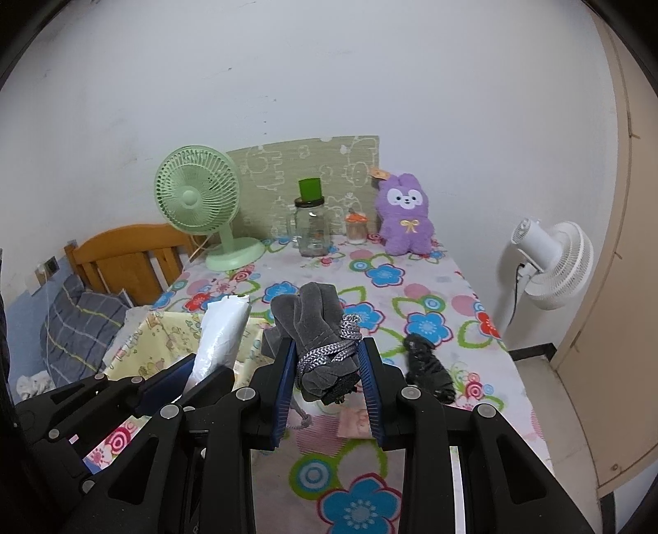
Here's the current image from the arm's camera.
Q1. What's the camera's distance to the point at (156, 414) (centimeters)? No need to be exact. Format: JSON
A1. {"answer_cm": 6}

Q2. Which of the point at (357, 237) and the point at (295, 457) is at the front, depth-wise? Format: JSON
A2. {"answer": "point at (295, 457)"}

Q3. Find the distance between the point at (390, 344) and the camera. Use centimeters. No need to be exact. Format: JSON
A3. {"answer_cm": 36}

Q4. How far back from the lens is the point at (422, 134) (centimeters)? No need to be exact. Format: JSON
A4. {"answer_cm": 56}

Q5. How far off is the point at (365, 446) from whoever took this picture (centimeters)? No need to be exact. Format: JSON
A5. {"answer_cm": 23}

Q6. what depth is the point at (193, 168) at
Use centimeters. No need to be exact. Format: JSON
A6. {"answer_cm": 43}

